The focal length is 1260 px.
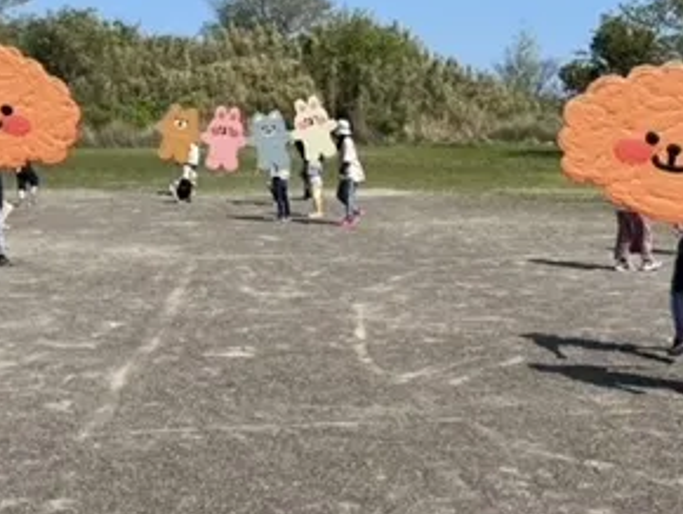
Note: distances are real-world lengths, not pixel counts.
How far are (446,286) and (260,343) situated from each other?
11.2 ft

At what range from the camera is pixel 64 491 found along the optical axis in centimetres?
606

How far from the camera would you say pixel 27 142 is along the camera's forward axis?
35.2ft

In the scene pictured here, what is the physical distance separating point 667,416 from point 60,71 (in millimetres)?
49245

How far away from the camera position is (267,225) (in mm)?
19528

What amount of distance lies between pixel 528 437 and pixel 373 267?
7.50 meters

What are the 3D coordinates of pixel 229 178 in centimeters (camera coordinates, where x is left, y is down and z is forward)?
(279, -199, 3196)

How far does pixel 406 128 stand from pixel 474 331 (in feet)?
137

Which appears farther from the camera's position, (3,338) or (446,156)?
(446,156)

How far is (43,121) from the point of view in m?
10.8

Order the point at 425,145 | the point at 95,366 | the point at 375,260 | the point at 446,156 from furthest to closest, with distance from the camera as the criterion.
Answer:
the point at 425,145, the point at 446,156, the point at 375,260, the point at 95,366

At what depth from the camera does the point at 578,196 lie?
26.1m

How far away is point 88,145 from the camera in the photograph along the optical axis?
4843 centimetres

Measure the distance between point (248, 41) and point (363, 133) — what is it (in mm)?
8211

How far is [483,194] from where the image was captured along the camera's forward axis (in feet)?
88.5

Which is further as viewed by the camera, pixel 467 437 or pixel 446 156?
pixel 446 156

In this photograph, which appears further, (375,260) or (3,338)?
(375,260)

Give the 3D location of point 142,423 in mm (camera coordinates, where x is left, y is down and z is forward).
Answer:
(1116, 933, 7300)

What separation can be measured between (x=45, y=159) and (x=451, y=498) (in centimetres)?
603

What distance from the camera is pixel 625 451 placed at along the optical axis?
655cm

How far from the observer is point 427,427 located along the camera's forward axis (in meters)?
7.11

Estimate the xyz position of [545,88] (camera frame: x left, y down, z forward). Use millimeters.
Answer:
(-10399, -8600, 63654)

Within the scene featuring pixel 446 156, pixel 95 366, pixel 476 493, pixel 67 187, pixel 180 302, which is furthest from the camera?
pixel 446 156
